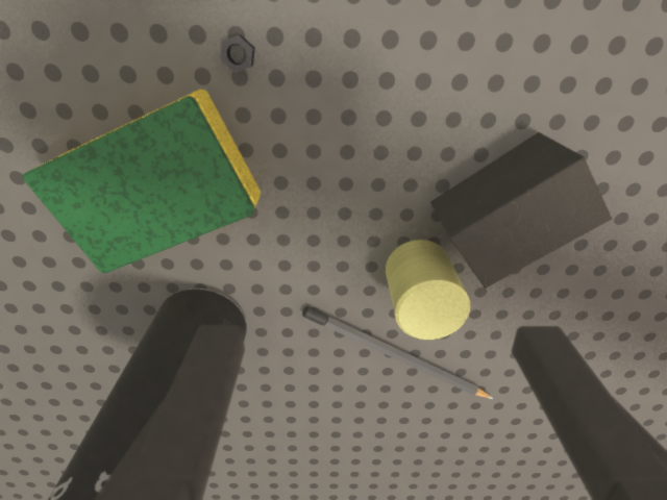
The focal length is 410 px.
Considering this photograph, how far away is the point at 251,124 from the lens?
0.636 ft

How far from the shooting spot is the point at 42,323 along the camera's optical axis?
25.2 cm

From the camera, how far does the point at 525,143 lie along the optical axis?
19.6 centimetres

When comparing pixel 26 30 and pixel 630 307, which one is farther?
pixel 630 307

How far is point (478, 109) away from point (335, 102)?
6.7 cm

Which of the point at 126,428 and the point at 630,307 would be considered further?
the point at 630,307

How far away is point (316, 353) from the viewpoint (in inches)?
10.49

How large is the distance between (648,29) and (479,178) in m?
0.09

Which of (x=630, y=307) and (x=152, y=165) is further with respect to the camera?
(x=630, y=307)

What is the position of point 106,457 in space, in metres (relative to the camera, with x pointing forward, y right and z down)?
(0.145, -0.080, 0.074)

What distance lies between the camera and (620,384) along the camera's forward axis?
0.930 ft

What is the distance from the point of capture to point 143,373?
179 mm

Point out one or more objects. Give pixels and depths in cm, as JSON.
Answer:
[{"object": "cylinder", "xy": [425, 291], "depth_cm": 19.0}, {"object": "block", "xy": [521, 207], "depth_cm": 17.2}, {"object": "pencil", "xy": [391, 351], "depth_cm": 25.7}, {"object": "nut", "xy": [228, 58], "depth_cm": 17.4}, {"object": "can", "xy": [143, 388], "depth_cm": 17.2}, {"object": "sponge", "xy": [148, 183], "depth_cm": 18.1}]

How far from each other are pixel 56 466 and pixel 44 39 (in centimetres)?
31.5

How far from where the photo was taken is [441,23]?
174 millimetres

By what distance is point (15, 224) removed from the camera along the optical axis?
219 millimetres

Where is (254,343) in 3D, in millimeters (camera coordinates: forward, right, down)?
(262, -50, 60)
